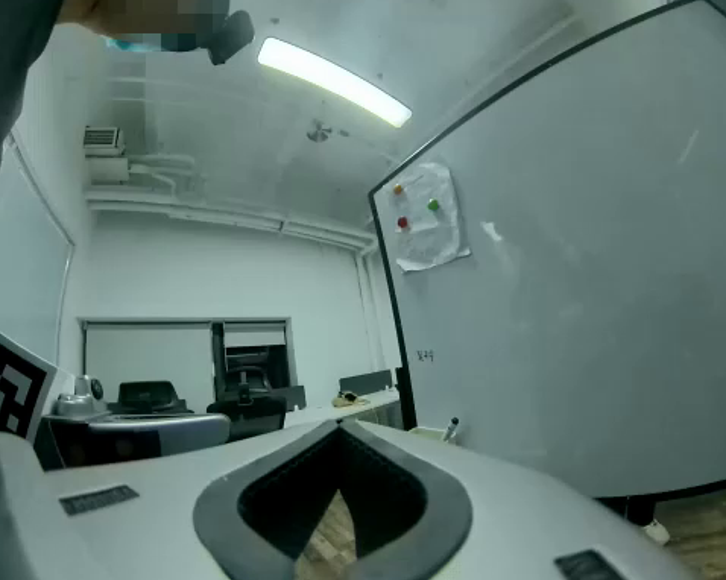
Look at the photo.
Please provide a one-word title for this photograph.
Office
Where along the depth axis is the dark-tipped whiteboard marker near [450, 430], counting from the camera, in cm? Number only.
42
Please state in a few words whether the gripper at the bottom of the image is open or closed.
Unclear from this view
I need the actual distance from the dark-tipped whiteboard marker near [450, 430] to pixel [546, 339], not the on-screen one. [cm] Number only.
26
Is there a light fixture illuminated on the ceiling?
Yes, a long light fixture on the ceiling is illuminated.
